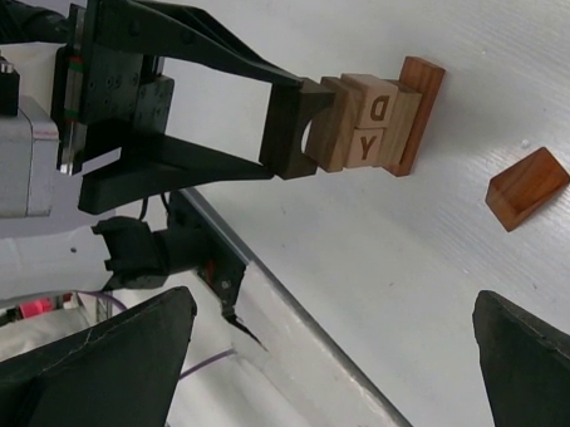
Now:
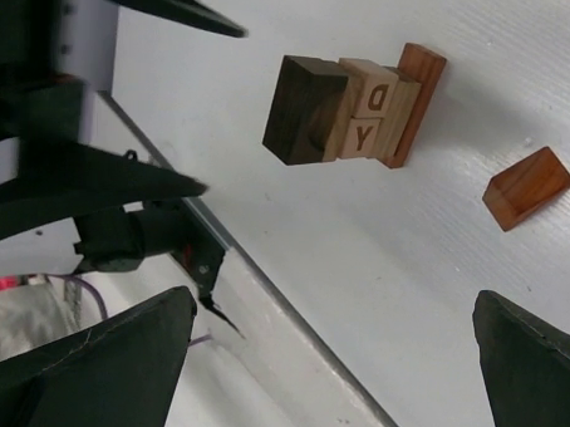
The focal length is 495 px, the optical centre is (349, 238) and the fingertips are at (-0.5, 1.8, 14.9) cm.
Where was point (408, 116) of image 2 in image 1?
[411, 124]
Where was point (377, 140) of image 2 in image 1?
[381, 148]
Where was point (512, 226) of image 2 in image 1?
[515, 226]
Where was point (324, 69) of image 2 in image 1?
[314, 88]
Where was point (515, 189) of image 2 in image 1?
[514, 188]
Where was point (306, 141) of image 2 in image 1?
[300, 155]
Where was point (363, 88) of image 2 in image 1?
[364, 100]
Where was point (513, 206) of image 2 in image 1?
[512, 205]
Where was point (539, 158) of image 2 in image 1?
[536, 159]
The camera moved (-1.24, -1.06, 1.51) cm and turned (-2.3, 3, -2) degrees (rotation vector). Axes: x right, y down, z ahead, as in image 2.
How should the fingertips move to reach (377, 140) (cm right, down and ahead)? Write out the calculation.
In image 1: (381, 148)
Lens distortion: small
Corrected for the turn = (381, 148) rotated by (2.3, -3, 2) degrees = (359, 128)
Parallax in x = 359 - 377 = -18 px
Pixels from centre = 359 - 349 = 10 px
Depth = (focal length * move right - pixels from centre * move ahead) / parallax = (495 * (-1.24) - 10 * 1.51) / (-18) = (-613.8 - 15.1) / (-18) = -628.9 / (-18) = 34.9 cm
Right of the camera = (x - centre x) * depth / focal length = (377 - 349) * 34.9 / 495 = 2.0 cm
Down from the camera = (y - centre y) * depth / focal length = (140 - 238) * 34.9 / 495 = -6.9 cm
From the fingertips = (right, down, depth) - fingertips = (2.0, -6.9, 34.9) - (-0.5, 1.8, 14.9) = (2.5, -8.7, 20.0) cm
Between the fingers? no
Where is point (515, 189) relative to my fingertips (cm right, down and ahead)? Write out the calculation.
In image 1: (514, 188)
Lens distortion: small
Corrected for the turn = (514, 188) rotated by (2.3, -3, 2) degrees = (488, 174)
Parallax in x = 488 - 515 = -27 px
Pixels from centre = 488 - 349 = 139 px
Depth = (focal length * move right - pixels from centre * move ahead) / parallax = (495 * (-1.24) - 139 * 1.51) / (-27) = (-613.8 - 209.89) / (-27) = -823.69 / (-27) = 30.5 cm
Right of the camera = (x - centre x) * depth / focal length = (515 - 349) * 30.5 / 495 = 10.2 cm
Down from the camera = (y - centre y) * depth / focal length = (189 - 238) * 30.5 / 495 = -3.0 cm
From the fingertips = (right, down, depth) - fingertips = (10.2, -3.0, 30.5) - (-0.5, 1.8, 14.9) = (10.7, -4.8, 15.6) cm
Between the fingers? no
